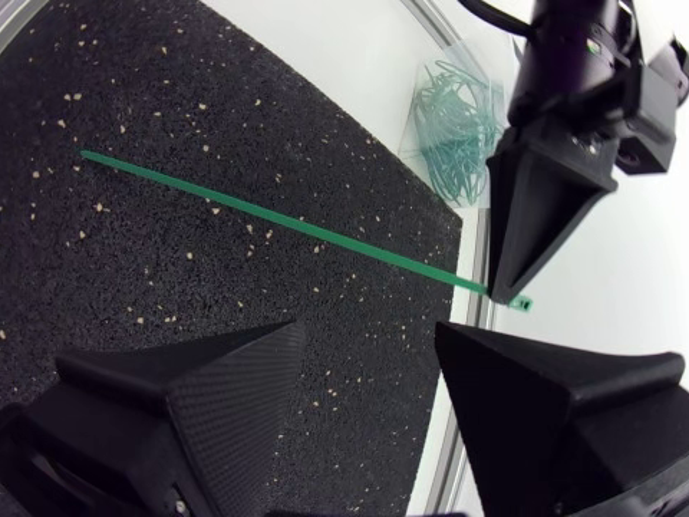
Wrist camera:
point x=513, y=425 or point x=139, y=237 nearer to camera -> point x=513, y=425
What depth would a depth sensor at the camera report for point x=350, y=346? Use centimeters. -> 31.7 centimetres
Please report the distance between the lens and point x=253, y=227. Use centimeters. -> 25.4 centimetres
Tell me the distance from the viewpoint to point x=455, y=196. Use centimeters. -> 44.8 centimetres
